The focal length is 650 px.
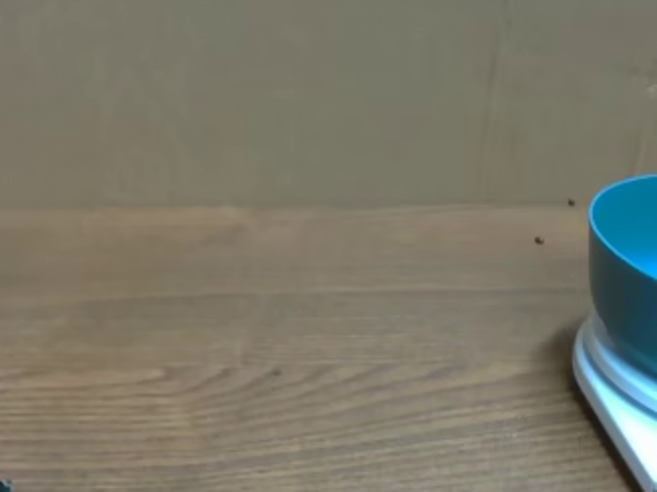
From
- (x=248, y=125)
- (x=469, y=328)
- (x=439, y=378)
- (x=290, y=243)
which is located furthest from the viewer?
(x=248, y=125)

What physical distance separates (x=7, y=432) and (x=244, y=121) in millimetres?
335

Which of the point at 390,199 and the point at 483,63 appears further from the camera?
the point at 390,199

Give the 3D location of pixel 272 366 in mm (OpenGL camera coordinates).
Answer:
(-34, -74, -398)

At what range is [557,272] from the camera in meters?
0.504

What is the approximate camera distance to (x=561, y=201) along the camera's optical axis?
628 millimetres

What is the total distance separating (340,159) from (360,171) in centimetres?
2.2

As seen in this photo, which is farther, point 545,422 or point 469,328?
point 469,328

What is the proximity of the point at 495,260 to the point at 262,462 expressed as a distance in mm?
276

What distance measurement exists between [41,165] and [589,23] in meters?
0.496

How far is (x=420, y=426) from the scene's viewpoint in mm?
349

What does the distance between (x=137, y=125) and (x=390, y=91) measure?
0.225 metres

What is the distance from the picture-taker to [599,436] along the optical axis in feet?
1.117

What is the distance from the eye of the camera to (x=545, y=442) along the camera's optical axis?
0.338m

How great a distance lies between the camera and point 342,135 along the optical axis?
0.595 metres

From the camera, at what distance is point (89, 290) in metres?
0.480

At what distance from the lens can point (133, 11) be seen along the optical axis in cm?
54.4

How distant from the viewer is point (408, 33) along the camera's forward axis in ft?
1.829

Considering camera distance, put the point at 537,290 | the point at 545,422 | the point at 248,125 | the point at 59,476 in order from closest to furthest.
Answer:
the point at 59,476 < the point at 545,422 < the point at 537,290 < the point at 248,125

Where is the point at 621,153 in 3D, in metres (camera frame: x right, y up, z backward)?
(0.274, 0.086, -0.610)

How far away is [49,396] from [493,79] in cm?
43.4

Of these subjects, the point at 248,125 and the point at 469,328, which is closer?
the point at 469,328

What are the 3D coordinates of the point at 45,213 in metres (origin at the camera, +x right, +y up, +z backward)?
(-0.260, 0.029, -0.606)
